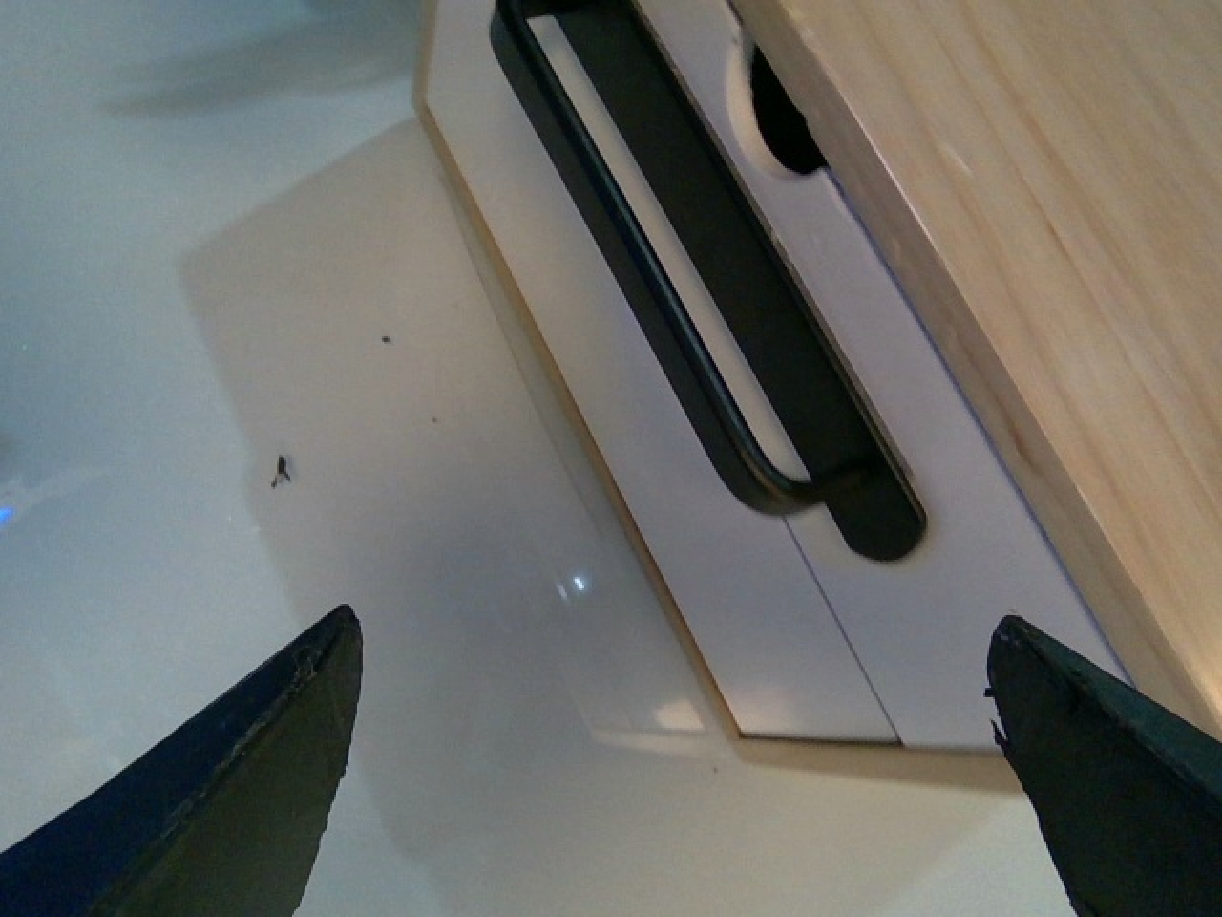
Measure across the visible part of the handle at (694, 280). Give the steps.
Real span ≈ 3.8 cm
Edge pixels: (635, 314), (768, 240)
Span in the image = sqrt((768 - 635)^2 + (314 - 240)^2) = 152 px
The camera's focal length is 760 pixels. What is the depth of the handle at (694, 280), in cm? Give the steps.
Depth = focal length * real span / span in the image = 760 * 3.8 / 152 = 19.0 cm
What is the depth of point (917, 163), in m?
0.161
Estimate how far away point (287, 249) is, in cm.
33.8
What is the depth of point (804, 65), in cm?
16.4
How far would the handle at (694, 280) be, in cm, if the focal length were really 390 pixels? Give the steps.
Depth = focal length * real span / span in the image = 390 * 3.8 / 152 = 9.8 cm
